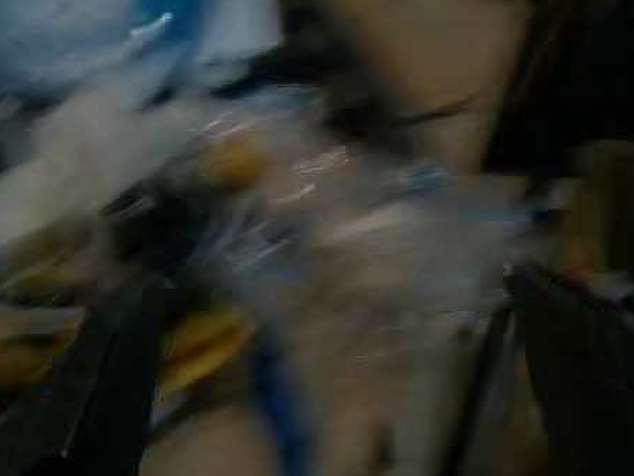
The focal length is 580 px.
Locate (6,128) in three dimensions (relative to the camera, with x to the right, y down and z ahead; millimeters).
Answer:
(-141, -49, 250)

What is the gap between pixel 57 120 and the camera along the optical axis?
232 mm

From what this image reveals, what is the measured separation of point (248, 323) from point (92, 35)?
7.22 inches

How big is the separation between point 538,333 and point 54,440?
75 millimetres

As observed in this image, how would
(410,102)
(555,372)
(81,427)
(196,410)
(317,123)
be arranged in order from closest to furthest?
(81,427) → (555,372) → (196,410) → (317,123) → (410,102)

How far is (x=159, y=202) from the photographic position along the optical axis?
210 mm

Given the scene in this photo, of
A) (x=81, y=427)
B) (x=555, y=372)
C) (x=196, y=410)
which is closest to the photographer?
(x=81, y=427)

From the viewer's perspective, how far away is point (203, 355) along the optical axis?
179 millimetres

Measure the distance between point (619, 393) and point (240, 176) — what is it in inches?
6.56

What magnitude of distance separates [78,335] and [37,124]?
18.9 centimetres

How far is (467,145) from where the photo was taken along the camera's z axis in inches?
11.26

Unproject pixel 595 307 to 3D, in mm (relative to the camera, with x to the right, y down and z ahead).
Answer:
(40, 10, 87)

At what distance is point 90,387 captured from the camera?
0.071m

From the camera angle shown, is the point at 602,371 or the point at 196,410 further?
the point at 196,410

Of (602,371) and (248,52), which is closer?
(602,371)

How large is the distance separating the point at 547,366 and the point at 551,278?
0.015 m

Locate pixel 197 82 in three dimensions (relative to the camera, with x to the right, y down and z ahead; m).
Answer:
(-0.066, -0.086, 0.309)

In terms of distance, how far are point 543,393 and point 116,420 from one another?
0.067 metres

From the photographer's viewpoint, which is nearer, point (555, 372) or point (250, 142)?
point (555, 372)

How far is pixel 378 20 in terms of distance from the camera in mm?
391

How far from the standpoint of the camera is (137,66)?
29.0 centimetres

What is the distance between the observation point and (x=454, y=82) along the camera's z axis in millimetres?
337

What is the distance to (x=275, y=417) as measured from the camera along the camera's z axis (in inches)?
7.23
